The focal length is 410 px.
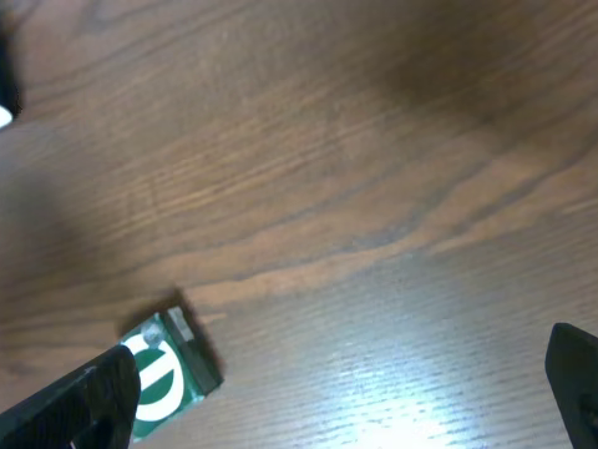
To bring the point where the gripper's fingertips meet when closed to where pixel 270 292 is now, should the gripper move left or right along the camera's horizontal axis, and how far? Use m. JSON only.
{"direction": "left", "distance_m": 0.025}

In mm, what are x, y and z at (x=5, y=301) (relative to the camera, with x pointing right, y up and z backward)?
(-241, -63, -350)

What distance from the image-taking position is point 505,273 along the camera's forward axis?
0.718 feet

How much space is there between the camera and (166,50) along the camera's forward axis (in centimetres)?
29.6

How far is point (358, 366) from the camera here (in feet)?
0.81

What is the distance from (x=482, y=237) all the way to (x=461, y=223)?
0.046 ft

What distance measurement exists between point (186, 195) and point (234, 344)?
10.9 cm

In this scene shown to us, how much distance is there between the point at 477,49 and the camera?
0.22 m

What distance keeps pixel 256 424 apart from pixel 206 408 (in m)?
0.04

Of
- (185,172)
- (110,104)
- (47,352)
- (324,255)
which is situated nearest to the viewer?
(324,255)

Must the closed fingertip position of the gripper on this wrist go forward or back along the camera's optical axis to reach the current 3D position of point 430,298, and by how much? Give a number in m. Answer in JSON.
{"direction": "forward", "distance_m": 0.138}

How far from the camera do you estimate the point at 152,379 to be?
0.27 metres

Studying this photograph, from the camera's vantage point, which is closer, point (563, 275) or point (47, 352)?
point (563, 275)

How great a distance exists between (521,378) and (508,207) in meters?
0.10

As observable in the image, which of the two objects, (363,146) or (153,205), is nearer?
(363,146)

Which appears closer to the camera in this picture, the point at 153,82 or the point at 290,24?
the point at 290,24

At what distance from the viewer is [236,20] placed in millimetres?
277

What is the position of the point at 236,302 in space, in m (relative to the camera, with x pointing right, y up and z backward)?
(-0.042, -0.052, -0.277)

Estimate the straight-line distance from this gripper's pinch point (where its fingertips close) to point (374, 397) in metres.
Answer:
0.17

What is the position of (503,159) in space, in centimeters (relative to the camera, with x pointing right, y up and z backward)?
(11.6, 3.7, -21.9)

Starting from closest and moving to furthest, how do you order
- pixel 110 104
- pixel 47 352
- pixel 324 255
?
pixel 324 255
pixel 110 104
pixel 47 352

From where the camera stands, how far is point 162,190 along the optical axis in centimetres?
29.7

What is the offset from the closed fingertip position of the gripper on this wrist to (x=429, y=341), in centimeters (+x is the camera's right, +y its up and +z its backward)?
(7.0, -3.4, -13.9)

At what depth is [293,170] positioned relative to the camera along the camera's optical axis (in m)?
0.26

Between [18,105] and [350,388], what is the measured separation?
1.121 ft

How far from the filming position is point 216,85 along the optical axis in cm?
28.2

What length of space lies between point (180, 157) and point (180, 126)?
0.072 feet
